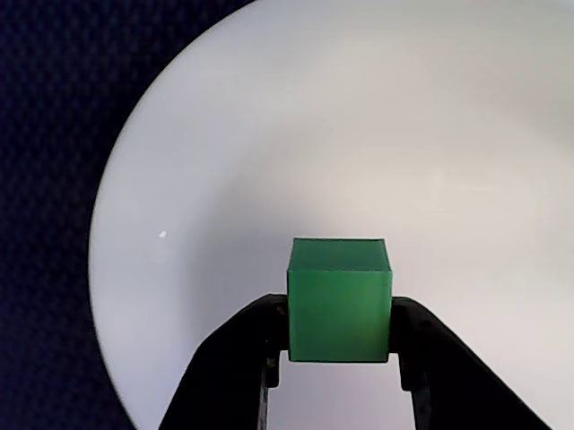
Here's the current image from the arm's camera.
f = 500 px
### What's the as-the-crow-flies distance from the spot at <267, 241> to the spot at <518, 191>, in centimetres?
9.4 centimetres

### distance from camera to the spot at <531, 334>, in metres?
0.172 metres

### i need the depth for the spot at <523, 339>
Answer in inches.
6.8 inches

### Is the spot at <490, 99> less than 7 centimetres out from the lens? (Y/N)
N

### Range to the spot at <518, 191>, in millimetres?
163 millimetres

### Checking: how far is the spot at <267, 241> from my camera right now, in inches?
7.2 inches

